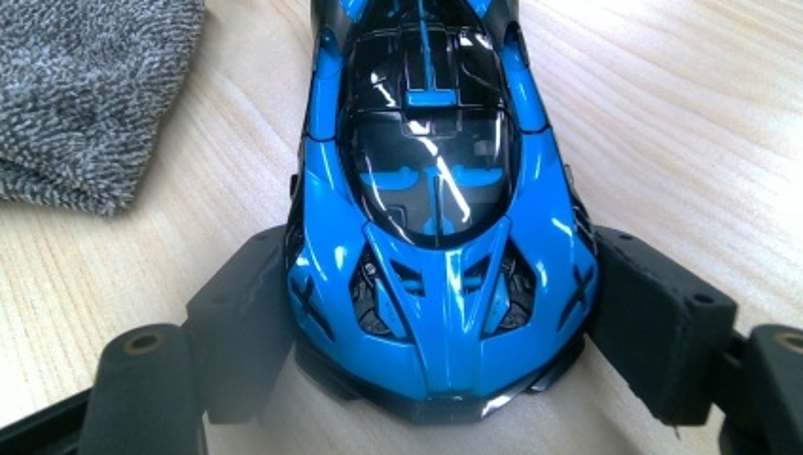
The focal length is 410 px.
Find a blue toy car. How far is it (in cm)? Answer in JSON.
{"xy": [438, 241], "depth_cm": 7.8}
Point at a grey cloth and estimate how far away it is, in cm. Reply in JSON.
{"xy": [93, 52], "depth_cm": 12.9}
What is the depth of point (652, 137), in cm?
13.3
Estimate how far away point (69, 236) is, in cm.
11.8
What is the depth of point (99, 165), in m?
0.120
